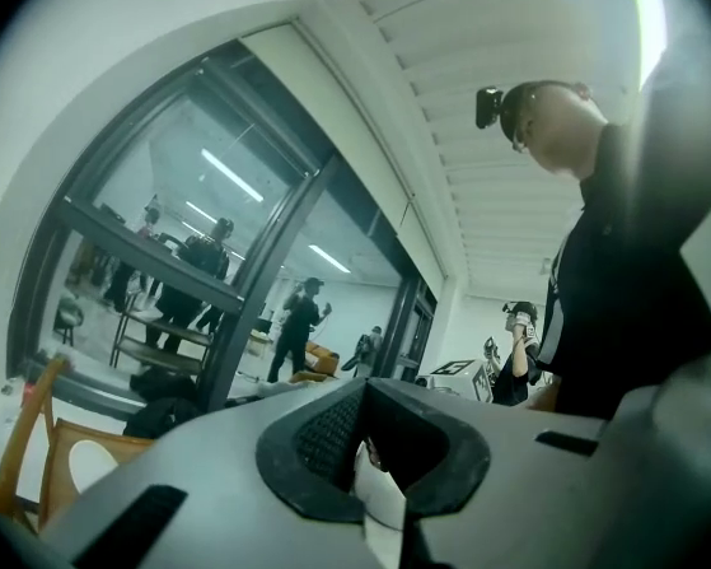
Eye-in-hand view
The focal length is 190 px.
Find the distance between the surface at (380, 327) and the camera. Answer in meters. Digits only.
2.084
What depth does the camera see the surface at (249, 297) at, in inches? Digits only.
30.5
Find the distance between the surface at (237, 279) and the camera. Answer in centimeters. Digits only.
81.4
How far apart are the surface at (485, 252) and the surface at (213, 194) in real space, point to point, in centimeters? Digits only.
300.0
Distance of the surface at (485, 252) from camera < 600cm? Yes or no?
Yes
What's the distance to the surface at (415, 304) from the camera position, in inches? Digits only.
86.8
